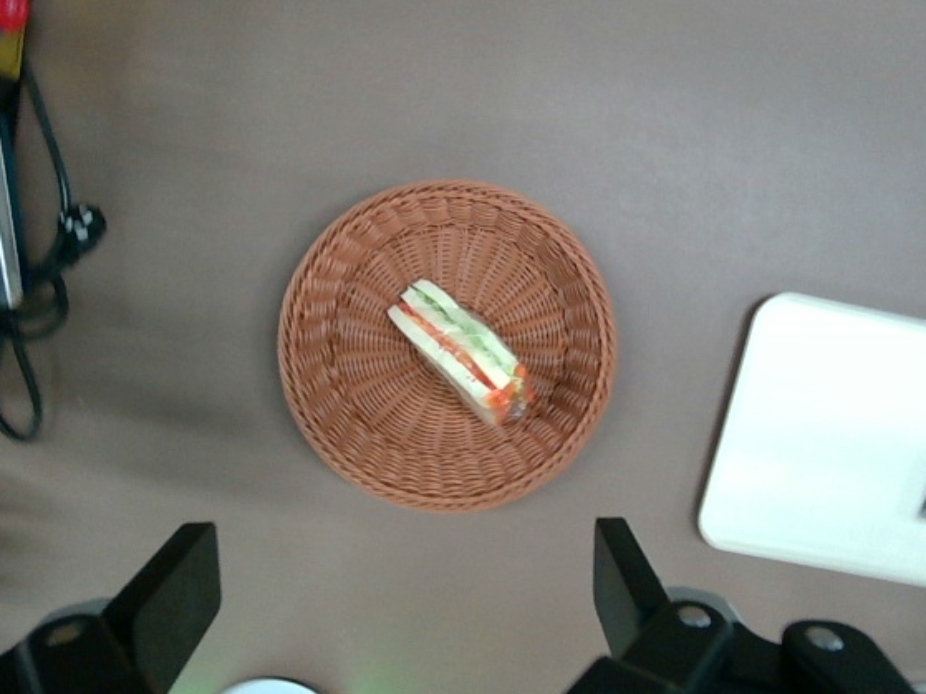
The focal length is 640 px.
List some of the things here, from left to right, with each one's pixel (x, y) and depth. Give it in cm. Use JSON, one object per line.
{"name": "brown wicker basket", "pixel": [355, 388], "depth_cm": 60.0}
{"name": "sandwich", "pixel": [484, 371], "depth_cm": 49.2}

